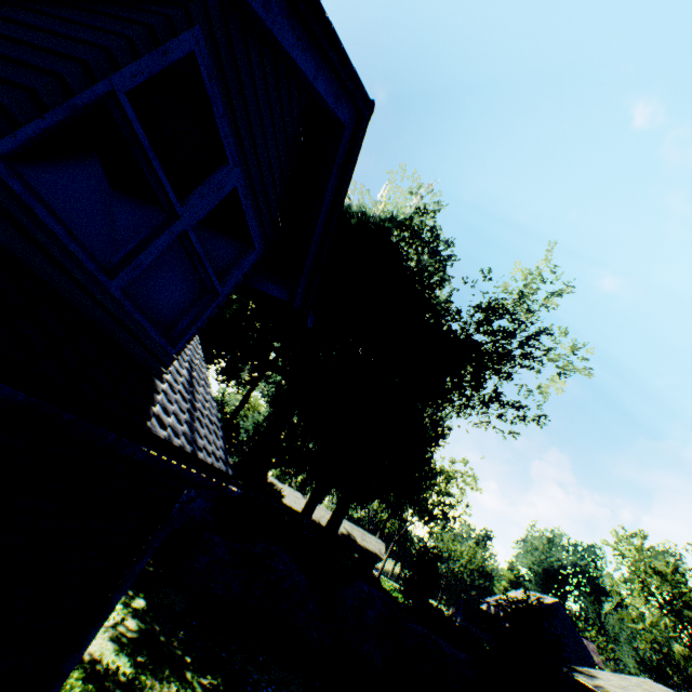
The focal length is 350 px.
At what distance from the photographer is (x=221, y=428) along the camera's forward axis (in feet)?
16.0

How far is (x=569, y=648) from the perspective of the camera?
44906mm

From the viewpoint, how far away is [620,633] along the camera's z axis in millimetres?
76062

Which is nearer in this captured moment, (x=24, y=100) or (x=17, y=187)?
(x=24, y=100)

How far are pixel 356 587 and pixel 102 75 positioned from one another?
57.6 ft

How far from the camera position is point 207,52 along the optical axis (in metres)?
2.28

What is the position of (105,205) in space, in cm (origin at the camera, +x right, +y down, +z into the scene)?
(-430, -250, 618)

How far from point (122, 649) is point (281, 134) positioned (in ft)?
30.4

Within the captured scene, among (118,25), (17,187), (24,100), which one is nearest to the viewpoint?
(24,100)

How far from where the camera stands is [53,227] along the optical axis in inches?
74.3

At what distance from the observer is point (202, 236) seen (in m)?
4.00

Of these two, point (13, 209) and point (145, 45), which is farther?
point (145, 45)

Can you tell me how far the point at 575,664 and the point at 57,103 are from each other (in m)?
67.0

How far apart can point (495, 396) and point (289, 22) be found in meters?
25.6

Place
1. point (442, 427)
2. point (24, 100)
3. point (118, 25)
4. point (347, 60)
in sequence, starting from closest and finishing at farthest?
1. point (24, 100)
2. point (118, 25)
3. point (347, 60)
4. point (442, 427)

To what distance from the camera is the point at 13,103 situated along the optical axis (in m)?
1.55

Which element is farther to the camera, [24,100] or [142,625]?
[142,625]

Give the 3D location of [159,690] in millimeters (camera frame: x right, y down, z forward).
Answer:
(-3281, 6057, 6086)

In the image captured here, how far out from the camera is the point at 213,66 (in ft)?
7.77

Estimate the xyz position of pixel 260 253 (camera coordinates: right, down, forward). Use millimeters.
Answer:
(-946, -1017, 3807)

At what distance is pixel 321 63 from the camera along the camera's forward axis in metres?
2.57

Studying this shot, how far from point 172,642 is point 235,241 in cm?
904

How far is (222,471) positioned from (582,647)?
64124 millimetres
